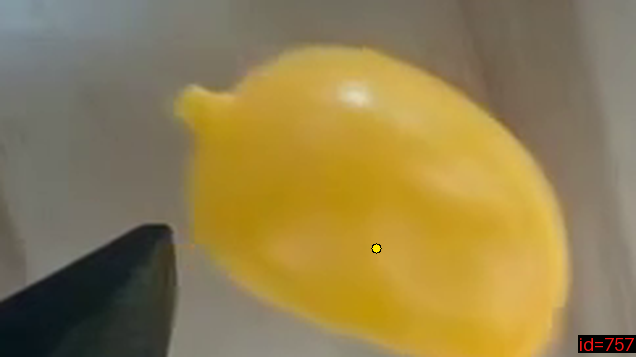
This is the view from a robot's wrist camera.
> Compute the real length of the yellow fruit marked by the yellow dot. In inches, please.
Based on the photo, the length of the yellow fruit marked by the yellow dot is estimated at 2.5 in.
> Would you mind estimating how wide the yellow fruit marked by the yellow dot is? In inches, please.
The estimated width of the yellow fruit marked by the yellow dot is 1.5 in.
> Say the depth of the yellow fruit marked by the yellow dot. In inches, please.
The distance from the camera to the yellow fruit marked by the yellow dot is 4.6 in.
